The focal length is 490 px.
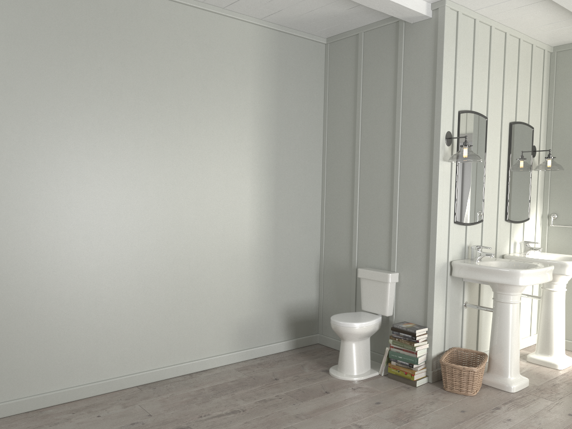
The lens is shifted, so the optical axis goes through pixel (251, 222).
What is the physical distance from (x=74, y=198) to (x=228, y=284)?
1.39 metres

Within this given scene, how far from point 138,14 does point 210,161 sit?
1.13 m

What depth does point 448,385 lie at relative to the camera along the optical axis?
3492mm

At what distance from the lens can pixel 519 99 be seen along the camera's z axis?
13.9 ft

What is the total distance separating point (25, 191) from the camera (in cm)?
299

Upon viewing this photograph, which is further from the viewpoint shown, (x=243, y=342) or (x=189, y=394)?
(x=243, y=342)

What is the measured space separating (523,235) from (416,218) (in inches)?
54.7

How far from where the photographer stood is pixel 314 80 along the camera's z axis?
173 inches

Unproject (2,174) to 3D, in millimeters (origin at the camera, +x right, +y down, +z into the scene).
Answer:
(-1467, -281, 2909)

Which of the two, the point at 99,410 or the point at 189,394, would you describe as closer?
the point at 99,410

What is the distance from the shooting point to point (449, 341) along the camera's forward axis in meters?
3.80

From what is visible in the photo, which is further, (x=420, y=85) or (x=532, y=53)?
(x=532, y=53)

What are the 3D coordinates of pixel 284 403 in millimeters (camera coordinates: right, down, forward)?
(214, 1194, 3261)

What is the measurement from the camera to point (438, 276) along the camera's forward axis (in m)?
3.63

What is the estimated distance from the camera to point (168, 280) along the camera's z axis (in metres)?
3.61

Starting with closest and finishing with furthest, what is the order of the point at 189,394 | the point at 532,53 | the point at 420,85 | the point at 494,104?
1. the point at 189,394
2. the point at 420,85
3. the point at 494,104
4. the point at 532,53

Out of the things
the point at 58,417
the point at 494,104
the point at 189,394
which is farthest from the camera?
the point at 494,104

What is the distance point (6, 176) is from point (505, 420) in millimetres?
3383

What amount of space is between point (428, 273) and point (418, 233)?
31 centimetres

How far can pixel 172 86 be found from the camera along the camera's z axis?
11.6 feet

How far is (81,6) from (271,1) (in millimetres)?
1329

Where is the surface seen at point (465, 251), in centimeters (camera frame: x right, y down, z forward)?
(167, 23, 386)

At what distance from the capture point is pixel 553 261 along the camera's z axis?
3.87m
